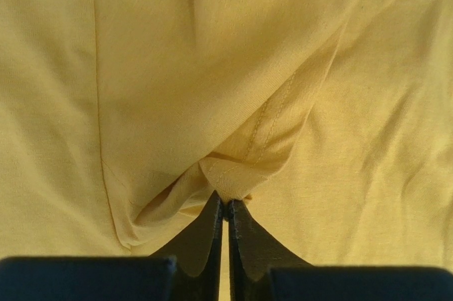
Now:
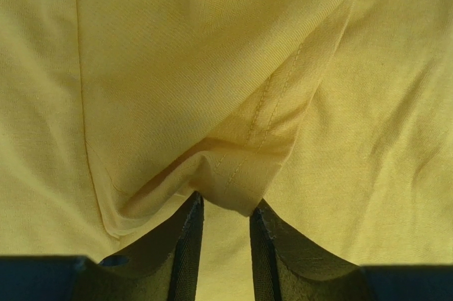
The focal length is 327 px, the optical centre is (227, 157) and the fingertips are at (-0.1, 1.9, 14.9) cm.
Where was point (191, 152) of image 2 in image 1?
[196, 168]
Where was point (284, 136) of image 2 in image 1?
[279, 153]
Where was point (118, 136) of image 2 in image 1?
[132, 155]
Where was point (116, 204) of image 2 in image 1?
[131, 215]
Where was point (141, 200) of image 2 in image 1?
[153, 211]
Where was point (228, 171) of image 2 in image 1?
[228, 184]
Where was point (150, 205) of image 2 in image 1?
[162, 215]
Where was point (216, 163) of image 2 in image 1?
[217, 177]
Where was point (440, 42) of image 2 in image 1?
[420, 68]
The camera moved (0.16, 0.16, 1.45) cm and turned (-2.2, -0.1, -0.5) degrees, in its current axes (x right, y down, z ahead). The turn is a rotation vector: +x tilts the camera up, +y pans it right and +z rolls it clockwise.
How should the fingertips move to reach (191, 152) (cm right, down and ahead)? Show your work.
In image 1: (196, 168)
Lens distortion: small
Without the rotation = (196, 168) rotated by (2.2, 0.1, 0.5) degrees = (197, 155)
Disparity in x = 197 - 191 = 6 px, too small to triangulate
Estimated depth ~ 14.6 cm
Right of the camera = (x - centre x) * depth / focal length = (191 - 227) * 14.6 / 327 = -1.6 cm
Down from the camera = (y - centre y) * depth / focal length = (152 - 157) * 14.6 / 327 = -0.2 cm
From the fingertips = (right, down, depth) - fingertips = (-1.6, -0.2, 14.6) - (-0.1, 1.9, 14.9) = (-1.5, -2.1, -0.3) cm
Between the fingers? maybe
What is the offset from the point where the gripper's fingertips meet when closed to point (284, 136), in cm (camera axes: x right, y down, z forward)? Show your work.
In image 1: (279, 153)
Lens distortion: small
Without the rotation = (279, 153) rotated by (2.2, 0.1, 0.5) degrees = (280, 141)
Disparity in y = 141 - 136 = 5 px, too small to triangulate
Estimated depth ~ 15.0 cm
Right of the camera = (x - centre x) * depth / focal length = (284 - 227) * 15.0 / 327 = 2.6 cm
Down from the camera = (y - centre y) * depth / focal length = (136 - 157) * 15.0 / 327 = -1.0 cm
From the fingertips = (right, down, depth) - fingertips = (2.6, -1.0, 15.0) - (-0.1, 1.9, 14.9) = (2.7, -2.9, 0.1) cm
Between the fingers? no
